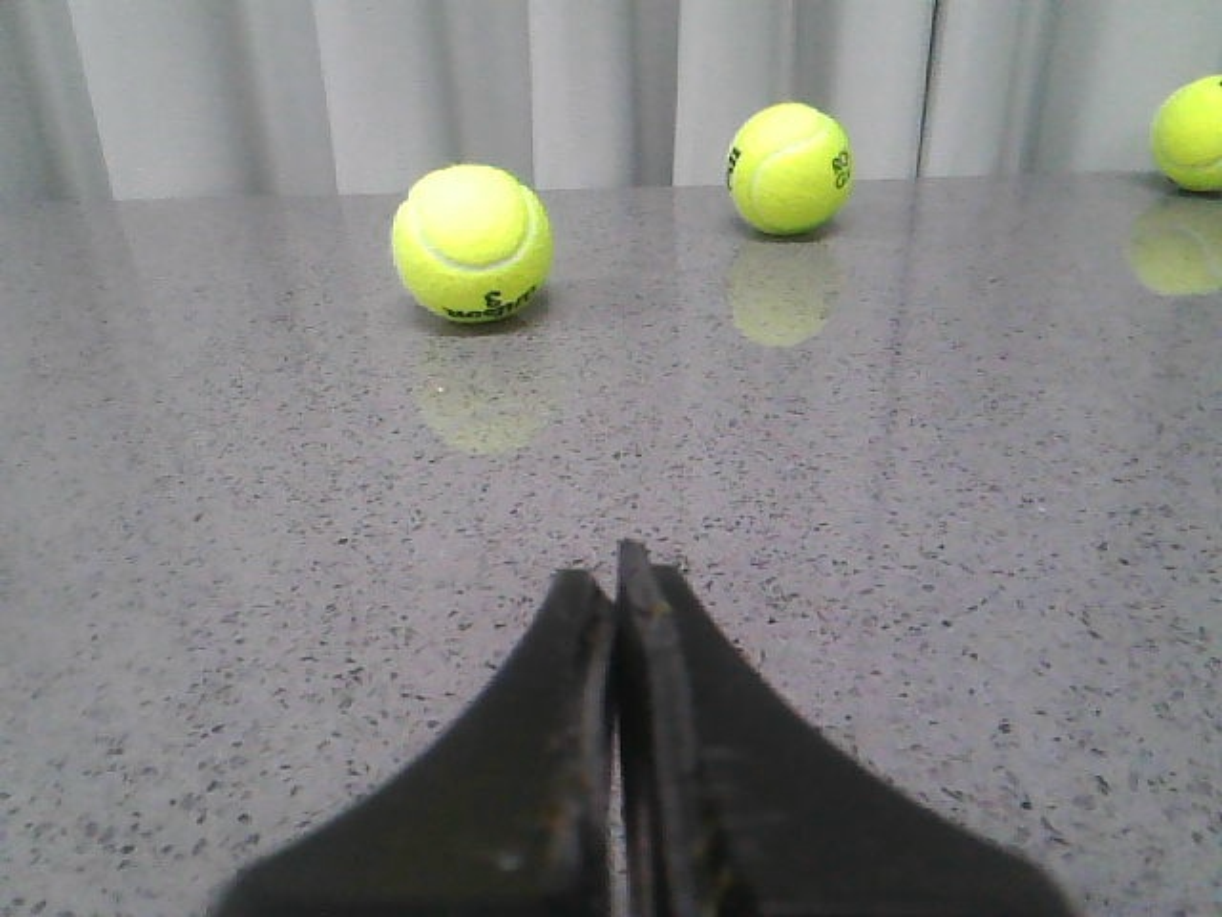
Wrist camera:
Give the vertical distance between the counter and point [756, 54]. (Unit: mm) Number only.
78
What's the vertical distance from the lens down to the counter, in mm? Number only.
149
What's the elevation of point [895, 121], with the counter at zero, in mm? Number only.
34
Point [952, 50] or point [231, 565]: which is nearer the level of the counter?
point [231, 565]
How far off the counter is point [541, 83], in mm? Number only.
67
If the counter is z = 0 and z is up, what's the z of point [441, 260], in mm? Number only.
37
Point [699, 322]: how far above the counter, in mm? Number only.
0
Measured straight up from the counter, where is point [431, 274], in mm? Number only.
30
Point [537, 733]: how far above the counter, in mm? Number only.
90
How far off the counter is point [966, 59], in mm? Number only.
70
